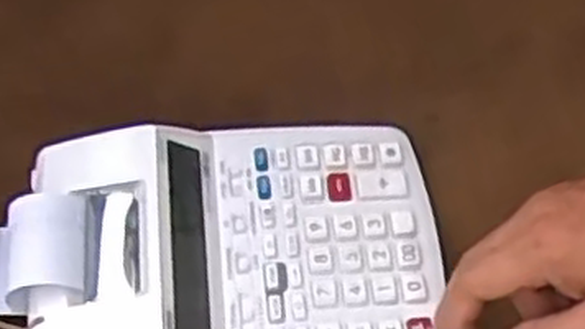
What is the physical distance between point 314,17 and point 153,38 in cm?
11.6

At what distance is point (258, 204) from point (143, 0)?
0.198 metres

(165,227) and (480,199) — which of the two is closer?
(165,227)

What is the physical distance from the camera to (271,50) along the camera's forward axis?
0.696 m

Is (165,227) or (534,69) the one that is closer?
(165,227)

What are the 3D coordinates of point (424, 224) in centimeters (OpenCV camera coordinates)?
(7.6, 3.4, 57.2)

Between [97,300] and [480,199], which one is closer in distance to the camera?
[97,300]

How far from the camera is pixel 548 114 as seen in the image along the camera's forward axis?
634mm

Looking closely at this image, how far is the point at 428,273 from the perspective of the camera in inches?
21.78

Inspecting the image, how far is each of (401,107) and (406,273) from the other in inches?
5.11

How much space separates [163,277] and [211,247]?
3.7cm

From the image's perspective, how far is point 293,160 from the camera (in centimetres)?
58.3

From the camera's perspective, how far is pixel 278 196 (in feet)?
1.875

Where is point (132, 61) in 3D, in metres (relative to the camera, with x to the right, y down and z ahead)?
(-0.110, -0.071, 0.681)

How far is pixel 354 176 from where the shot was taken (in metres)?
0.581

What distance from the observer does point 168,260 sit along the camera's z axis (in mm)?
528

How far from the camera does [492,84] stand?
638 millimetres

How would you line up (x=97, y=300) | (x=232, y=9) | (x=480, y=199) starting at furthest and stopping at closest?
(x=232, y=9) → (x=480, y=199) → (x=97, y=300)

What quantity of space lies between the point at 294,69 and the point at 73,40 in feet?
0.505

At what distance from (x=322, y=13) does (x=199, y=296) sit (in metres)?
0.272

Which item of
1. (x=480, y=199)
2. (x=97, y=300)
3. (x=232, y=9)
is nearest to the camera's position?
(x=97, y=300)

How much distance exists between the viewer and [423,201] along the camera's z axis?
582 millimetres

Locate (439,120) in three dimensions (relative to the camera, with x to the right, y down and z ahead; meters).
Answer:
(0.093, -0.028, 0.634)
